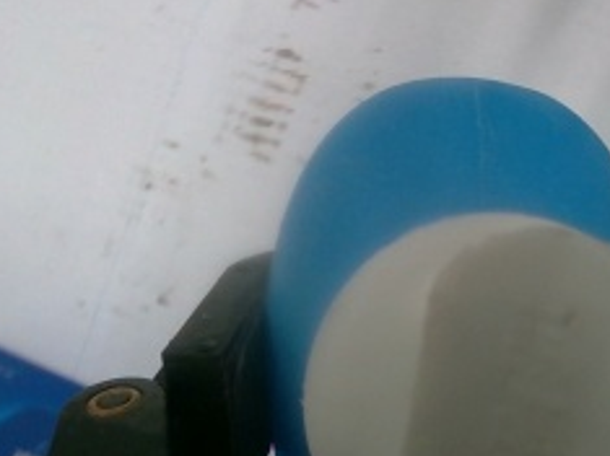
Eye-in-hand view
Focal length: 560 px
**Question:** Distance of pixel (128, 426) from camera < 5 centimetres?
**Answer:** No

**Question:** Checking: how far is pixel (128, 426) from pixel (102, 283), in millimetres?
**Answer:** Looks like 355 millimetres.

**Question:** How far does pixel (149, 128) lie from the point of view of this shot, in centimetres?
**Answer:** It's about 39.1 centimetres away.

